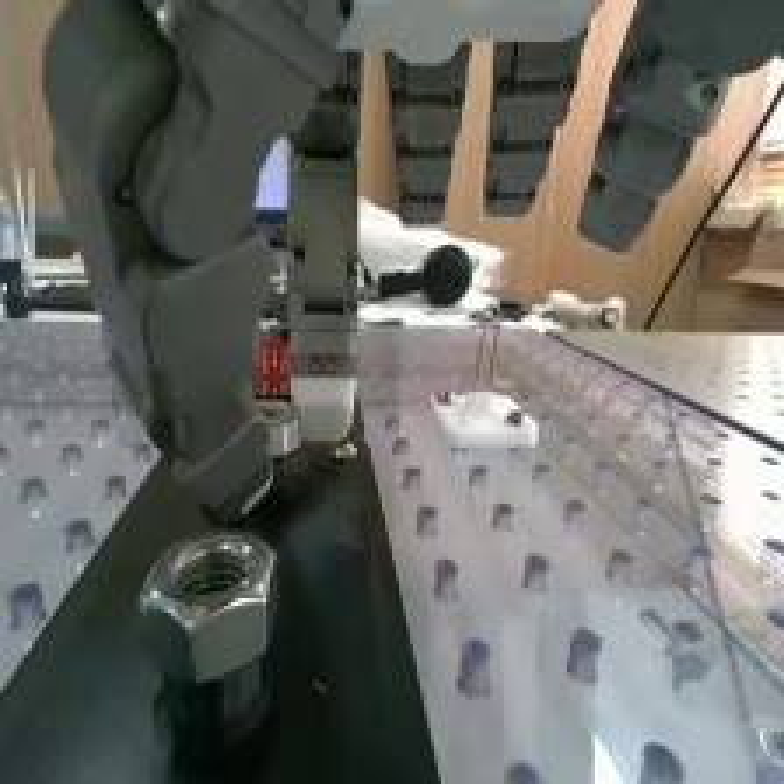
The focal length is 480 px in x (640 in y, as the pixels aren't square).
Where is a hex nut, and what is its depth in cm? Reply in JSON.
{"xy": [204, 607], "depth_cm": 6.8}
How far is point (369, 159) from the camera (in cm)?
255.9
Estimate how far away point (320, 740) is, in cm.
7.3
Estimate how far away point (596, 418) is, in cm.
23.3
